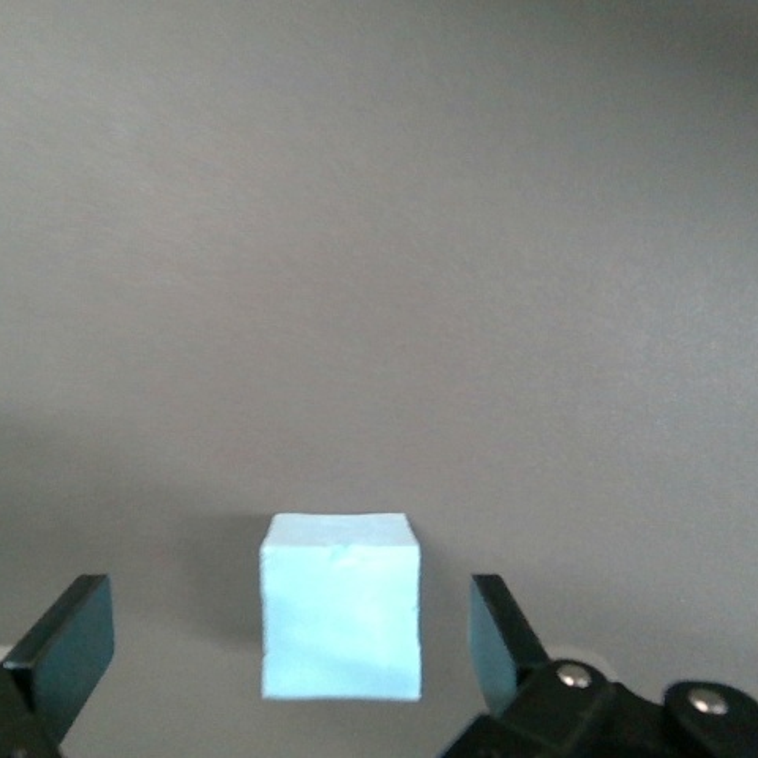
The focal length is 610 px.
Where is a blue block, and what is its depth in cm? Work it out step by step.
Pixel: (340, 575)
Endpoints: (262, 607), (417, 607)
Apparent size = 417 - 262 = 155 px
Real size ≈ 5.8 cm
Depth = focal length * real size / apparent size = 610 * 5.8 / 155 = 22.8 cm
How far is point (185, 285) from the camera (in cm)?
28.5
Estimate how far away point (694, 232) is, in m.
0.285
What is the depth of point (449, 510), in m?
0.286
